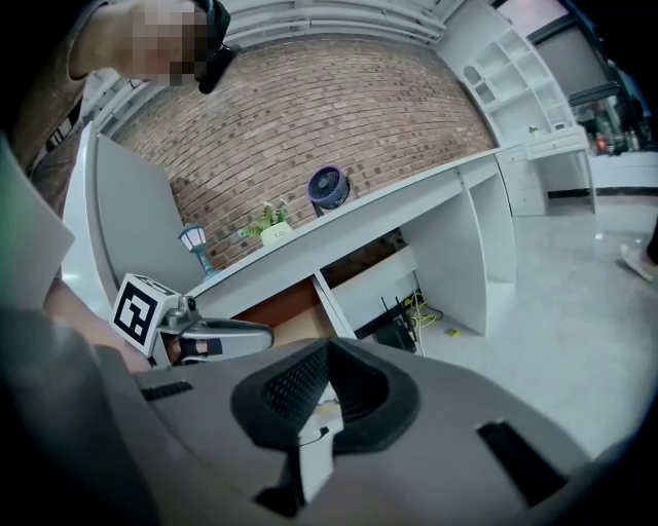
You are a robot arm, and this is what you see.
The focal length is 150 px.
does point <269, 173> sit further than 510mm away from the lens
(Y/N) Y.
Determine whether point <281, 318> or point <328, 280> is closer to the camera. point <281, 318>
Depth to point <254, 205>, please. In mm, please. 755
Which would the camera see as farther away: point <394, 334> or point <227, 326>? point <394, 334>
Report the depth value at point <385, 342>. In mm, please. 756
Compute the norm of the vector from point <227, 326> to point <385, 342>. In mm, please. 794
